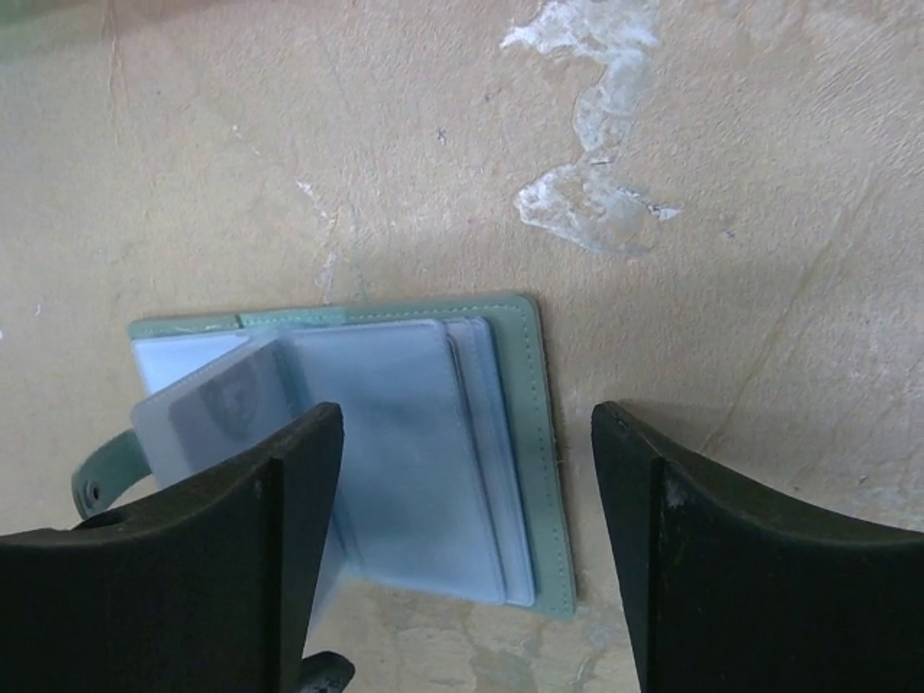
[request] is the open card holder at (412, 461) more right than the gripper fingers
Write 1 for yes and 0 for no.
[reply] 0
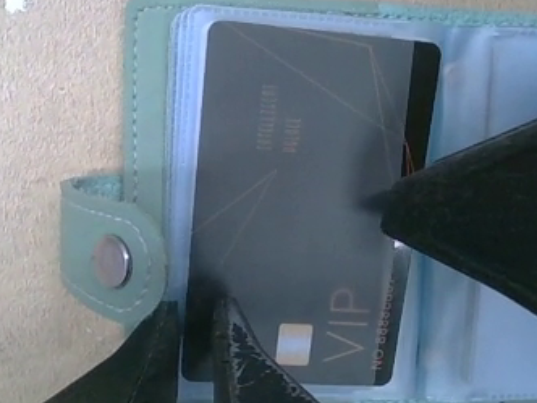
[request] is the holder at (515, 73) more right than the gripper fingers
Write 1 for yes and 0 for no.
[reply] 1
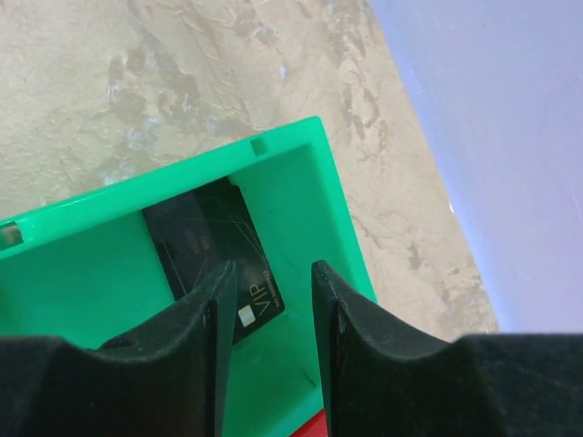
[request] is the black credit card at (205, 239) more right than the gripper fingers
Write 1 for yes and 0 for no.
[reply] 0
